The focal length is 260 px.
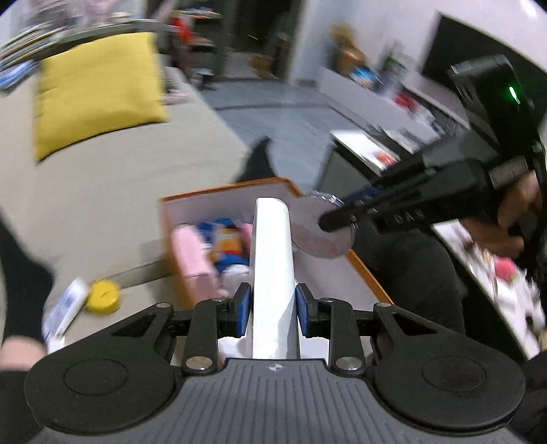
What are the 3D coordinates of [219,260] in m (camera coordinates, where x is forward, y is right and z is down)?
(0.345, -0.079, 0.046)

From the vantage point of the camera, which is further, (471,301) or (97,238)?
(471,301)

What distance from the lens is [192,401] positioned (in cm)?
4.5

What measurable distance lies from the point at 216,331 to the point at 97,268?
15.52 inches

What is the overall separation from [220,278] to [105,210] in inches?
12.00

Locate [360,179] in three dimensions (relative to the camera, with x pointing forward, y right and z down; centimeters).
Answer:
(84.3, 29.0, -16.8)

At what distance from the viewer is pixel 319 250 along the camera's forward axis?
228mm

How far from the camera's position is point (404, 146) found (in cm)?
94.2

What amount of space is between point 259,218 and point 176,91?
89.3cm

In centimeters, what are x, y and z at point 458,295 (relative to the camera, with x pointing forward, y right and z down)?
(32.4, 29.4, 11.0)

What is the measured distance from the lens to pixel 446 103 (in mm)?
1640

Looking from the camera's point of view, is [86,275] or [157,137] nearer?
[86,275]

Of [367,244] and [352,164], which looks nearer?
[367,244]

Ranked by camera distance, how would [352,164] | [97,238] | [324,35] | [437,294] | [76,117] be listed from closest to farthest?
[437,294] < [97,238] < [76,117] < [352,164] < [324,35]

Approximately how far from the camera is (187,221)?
348 millimetres

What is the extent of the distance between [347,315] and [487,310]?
0.725 meters

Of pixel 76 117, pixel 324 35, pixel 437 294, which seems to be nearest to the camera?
pixel 437 294

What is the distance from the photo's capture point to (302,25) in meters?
2.008

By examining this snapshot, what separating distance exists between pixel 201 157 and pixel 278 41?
2.850 metres

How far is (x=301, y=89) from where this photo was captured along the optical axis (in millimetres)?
2489

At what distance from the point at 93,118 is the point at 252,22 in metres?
3.262

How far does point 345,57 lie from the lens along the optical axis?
2.008 metres

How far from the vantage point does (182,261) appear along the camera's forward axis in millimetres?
297
